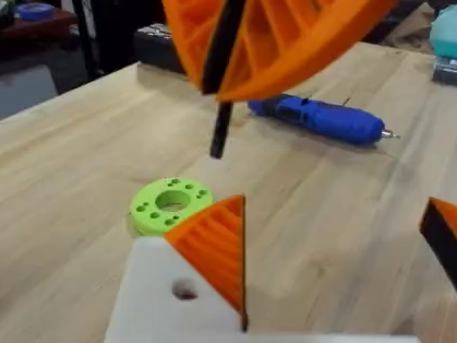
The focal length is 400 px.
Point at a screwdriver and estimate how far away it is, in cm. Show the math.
Position in the image: (345, 123)
Endpoints: (320, 133), (327, 104)
Apparent span = sqrt((327 - 320)**2 + (133 - 104)**2) = 30 px
Real span ~ 4.2 cm
Depth = focal length * real span / apparent span = 400 * 4.2 / 30 = 56.0 cm
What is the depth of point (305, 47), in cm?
10.1
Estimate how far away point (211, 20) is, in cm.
11.9
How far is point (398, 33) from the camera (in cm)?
132.5
